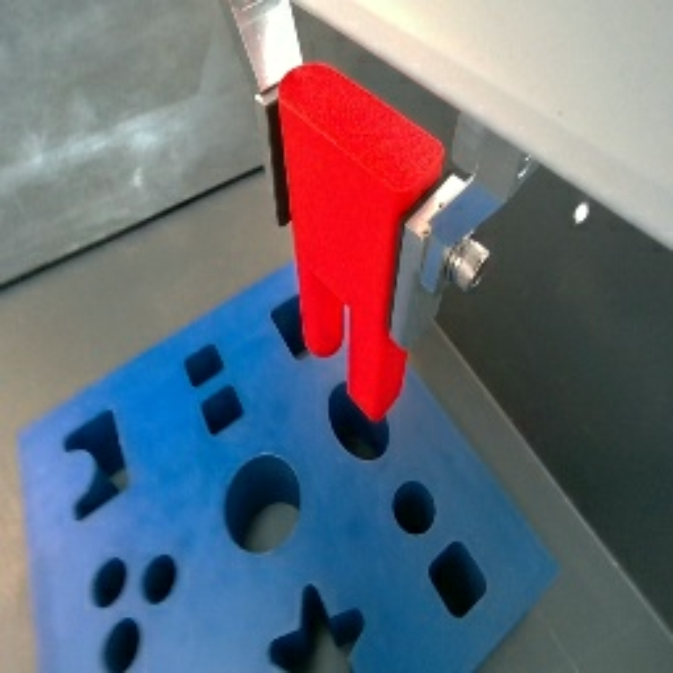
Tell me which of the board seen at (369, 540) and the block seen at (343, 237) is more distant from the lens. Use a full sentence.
Between the board seen at (369, 540) and the block seen at (343, 237), the object deeper in the scene is the board.
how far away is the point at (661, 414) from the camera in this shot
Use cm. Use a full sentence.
Looking through the camera, the point at (661, 414) is about 21.1 cm away.
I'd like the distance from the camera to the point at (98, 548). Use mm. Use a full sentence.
The distance from the camera to the point at (98, 548) is 218 mm.
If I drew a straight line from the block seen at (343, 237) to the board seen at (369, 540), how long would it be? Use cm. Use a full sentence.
The block seen at (343, 237) and the board seen at (369, 540) are 13.3 cm apart.
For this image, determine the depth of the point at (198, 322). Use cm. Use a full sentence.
The camera is separated from the point at (198, 322) by 29.6 cm.
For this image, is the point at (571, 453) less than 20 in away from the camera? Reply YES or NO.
YES.
